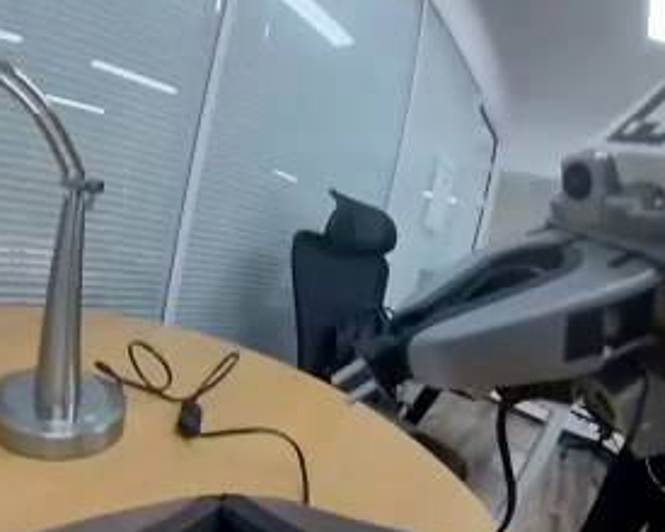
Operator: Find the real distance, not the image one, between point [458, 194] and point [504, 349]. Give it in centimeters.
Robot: 278.6cm.
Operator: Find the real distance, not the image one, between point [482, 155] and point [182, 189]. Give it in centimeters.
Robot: 283.0cm.
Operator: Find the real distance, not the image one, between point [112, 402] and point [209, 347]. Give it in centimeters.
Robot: 38.0cm.
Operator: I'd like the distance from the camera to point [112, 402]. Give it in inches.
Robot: 12.3in.
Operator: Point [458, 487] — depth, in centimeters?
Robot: 41.8cm.
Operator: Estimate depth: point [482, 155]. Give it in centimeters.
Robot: 309.4cm.
